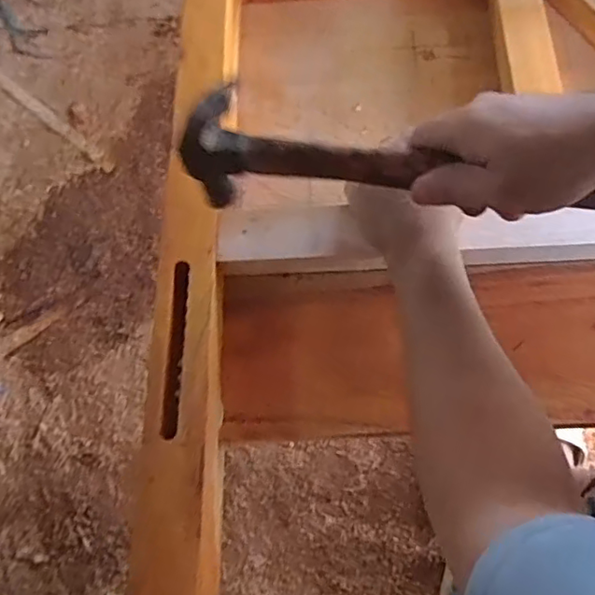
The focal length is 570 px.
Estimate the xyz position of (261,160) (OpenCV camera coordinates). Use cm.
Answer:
(-2.6, -9.8, 40.3)

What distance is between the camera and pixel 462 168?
0.356 m

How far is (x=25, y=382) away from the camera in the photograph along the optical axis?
4.759 feet

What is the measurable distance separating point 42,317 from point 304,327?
118.4cm

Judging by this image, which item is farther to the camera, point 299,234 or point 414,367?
point 299,234

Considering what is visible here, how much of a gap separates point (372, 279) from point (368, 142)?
186 mm

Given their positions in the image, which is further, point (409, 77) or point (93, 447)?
point (93, 447)

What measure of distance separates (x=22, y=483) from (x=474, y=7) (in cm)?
136.2

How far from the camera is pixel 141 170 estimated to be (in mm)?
1606

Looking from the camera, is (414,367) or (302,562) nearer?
(414,367)

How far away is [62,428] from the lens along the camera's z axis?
55.82 inches

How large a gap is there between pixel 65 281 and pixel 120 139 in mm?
436

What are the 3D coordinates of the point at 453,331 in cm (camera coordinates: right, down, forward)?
(10.8, 2.3, 39.2)

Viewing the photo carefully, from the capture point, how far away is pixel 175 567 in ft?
1.399

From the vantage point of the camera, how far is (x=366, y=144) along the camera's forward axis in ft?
2.033

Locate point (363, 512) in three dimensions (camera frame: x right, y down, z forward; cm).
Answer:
(14.8, 47.3, 129.4)

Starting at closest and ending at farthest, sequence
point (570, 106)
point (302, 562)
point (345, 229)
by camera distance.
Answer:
1. point (570, 106)
2. point (345, 229)
3. point (302, 562)

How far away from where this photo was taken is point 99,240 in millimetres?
1550

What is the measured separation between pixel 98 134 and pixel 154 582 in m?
1.479

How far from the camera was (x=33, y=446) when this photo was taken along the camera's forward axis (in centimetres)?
140.7

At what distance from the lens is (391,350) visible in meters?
0.496

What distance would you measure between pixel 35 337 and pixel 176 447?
3.854 feet

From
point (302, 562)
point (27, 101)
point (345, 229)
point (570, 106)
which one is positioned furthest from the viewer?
point (27, 101)
